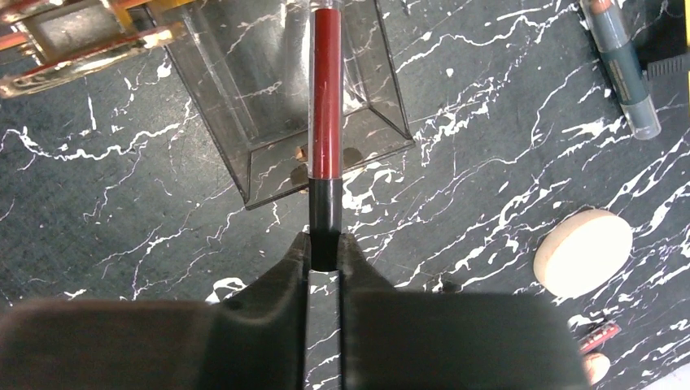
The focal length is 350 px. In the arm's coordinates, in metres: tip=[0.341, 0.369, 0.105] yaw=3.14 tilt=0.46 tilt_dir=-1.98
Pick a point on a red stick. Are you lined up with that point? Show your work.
Red stick: at (327, 97)
Where the gripper would land: (327, 240)
Offset right in the image ≈ 0.003 m
Offset up in the image ≈ 0.057 m
Image right, in the arm's axes = (cos(yaw), sin(yaw)) = (cos(3.14), sin(3.14)) = (-1.000, 0.002)
Image up, in the arm's axes = (-sin(yaw), cos(yaw)) = (-0.002, -1.000)
Move = offset right × image right + offset up × image up = 0.003 × (-1.000, 0.002) + 0.057 × (-0.002, -1.000) = (-0.003, -0.057) m
Target = tip + move = (0.341, 0.369) + (-0.003, -0.057) = (0.338, 0.312) m
Length of the move = √((-0.003)² + (-0.057)²) = 0.057 m
Lined up (within 0.02 m)? 0.057 ≥ 0.02, so no
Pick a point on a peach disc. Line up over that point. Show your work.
Peach disc: at (582, 252)
Where the gripper would land: (327, 240)
Offset right in the image ≈ 0.234 m
Offset up in the image ≈ -0.092 m
Image right, in the arm's axes = (cos(yaw), sin(yaw)) = (cos(3.14), sin(3.14)) = (-1.000, 0.002)
Image up, in the arm's axes = (-sin(yaw), cos(yaw)) = (-0.002, -1.000)
Move = offset right × image right + offset up × image up = 0.234 × (-1.000, 0.002) + (-0.092) × (-0.002, -1.000) = (-0.234, 0.092) m
Target = tip + move = (0.341, 0.369) + (-0.234, 0.092) = (0.107, 0.461) m
Length of the move = √((-0.234)² + 0.092²) = 0.251 m
Lined up to begin with (within 0.02 m)? 0.251 ≥ 0.02, so no
